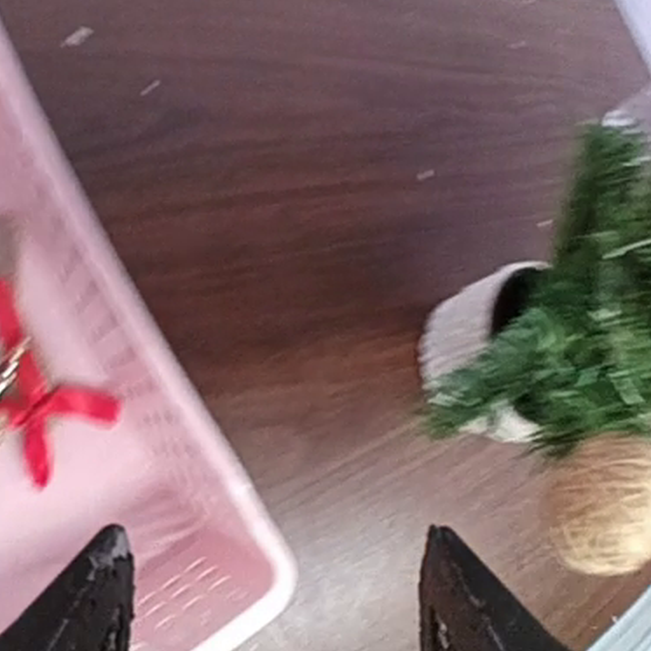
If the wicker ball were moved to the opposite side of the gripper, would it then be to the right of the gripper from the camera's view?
no

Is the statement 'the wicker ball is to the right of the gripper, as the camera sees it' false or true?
true

